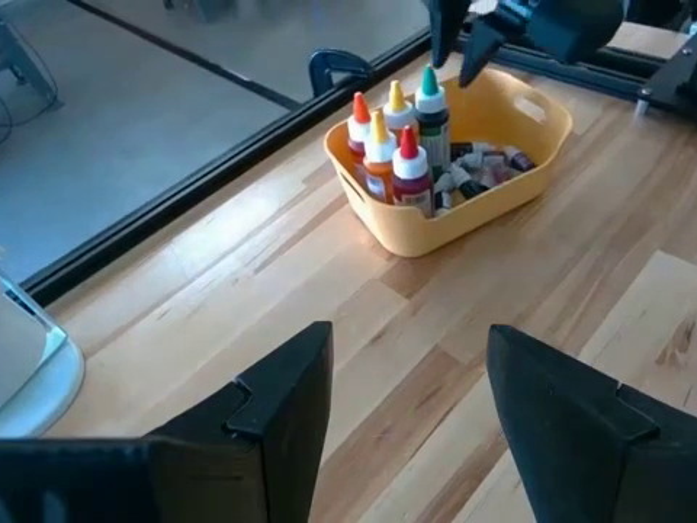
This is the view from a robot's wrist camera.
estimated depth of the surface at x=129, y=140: 2.606 meters
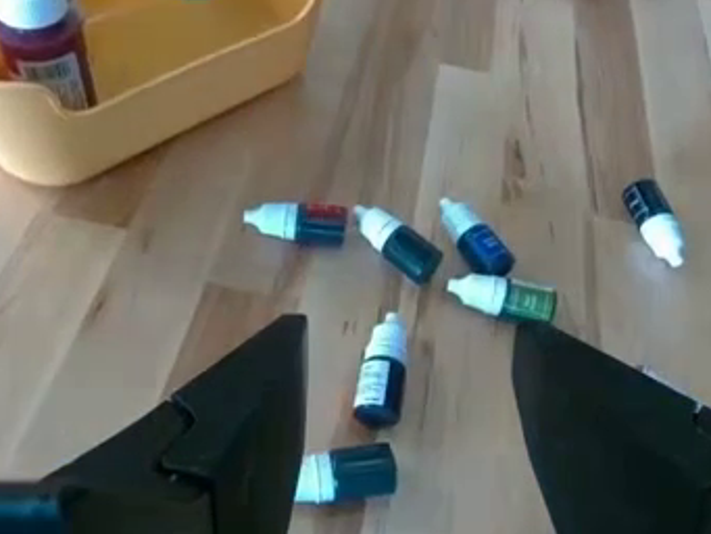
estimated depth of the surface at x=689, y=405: 0.076 meters
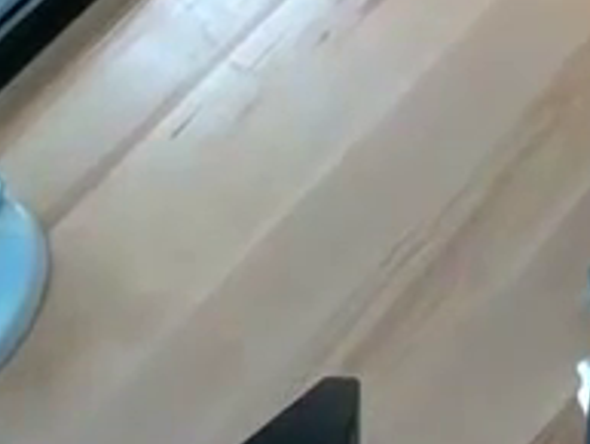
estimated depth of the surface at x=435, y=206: 0.366 meters
